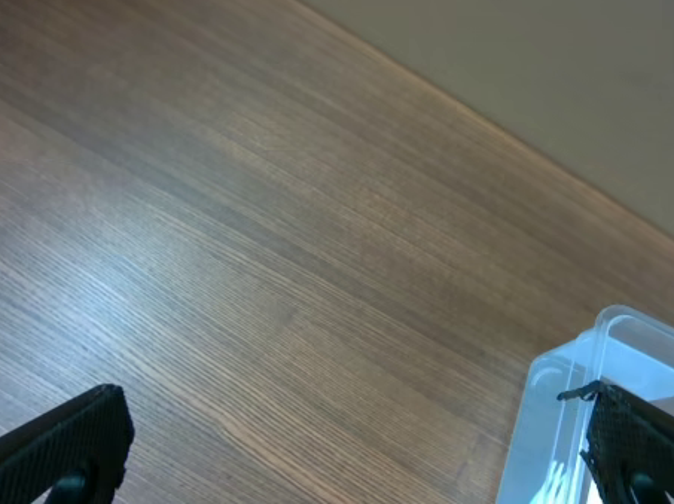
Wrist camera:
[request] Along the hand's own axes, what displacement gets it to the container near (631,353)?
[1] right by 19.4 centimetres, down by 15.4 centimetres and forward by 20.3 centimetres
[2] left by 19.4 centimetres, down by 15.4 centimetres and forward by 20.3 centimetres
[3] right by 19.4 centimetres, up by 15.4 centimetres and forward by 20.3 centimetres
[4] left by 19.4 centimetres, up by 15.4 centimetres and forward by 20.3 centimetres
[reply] 1
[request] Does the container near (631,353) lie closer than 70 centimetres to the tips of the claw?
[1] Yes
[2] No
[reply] 1
